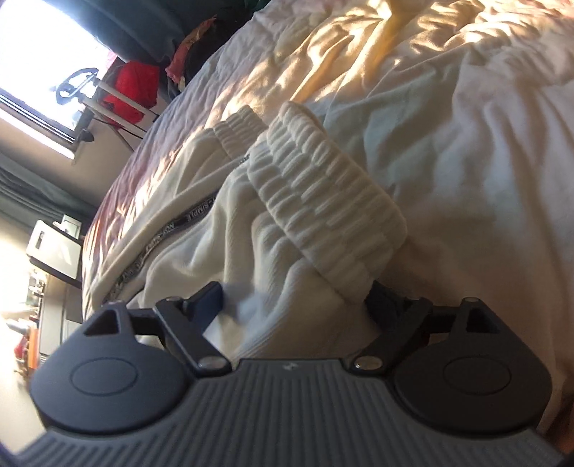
Which is the far one, the spot at 274,259 or the spot at 147,50?
Looks like the spot at 147,50.

Give me the depth of the spot at 472,304. Report lengths in mm.
It's 77 mm away.

how much further back is the spot at 87,166 compared to the spot at 482,83
Report lengths in mm.
Roughly 1270 mm farther from the camera.

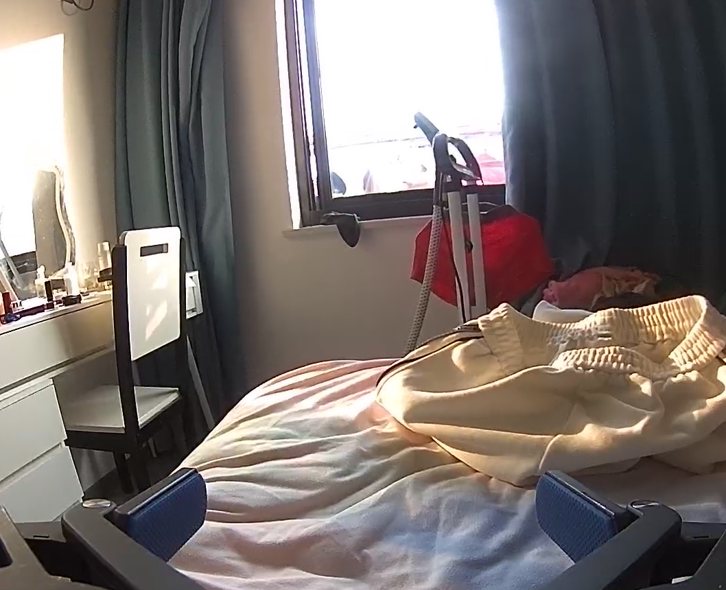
Which is the far one, the spot at 172,260 or the spot at 197,59?
Looks like the spot at 197,59.

Give me the depth of the spot at 18,41. Report lengths in mm.
It's 1320 mm away.

how much further back is the spot at 86,94 compared to the spot at 693,441
Report lengths in mm.
Roughly 1315 mm farther from the camera.

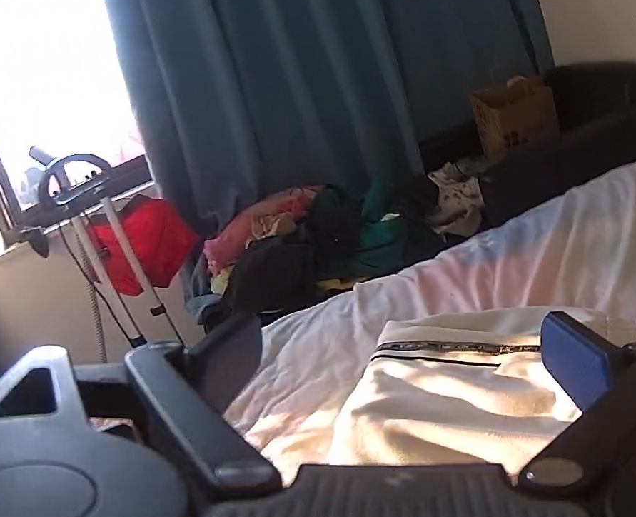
Which is the far one, the spot at 158,325 or the spot at 594,254?
Looks like the spot at 158,325.

Give me the depth of the spot at 286,330. Report lengths in mm.
It's 922 mm away.

how much further back is the spot at 185,174 compared to the spot at 583,180
Report lengths in mm.
Roughly 510 mm farther from the camera.

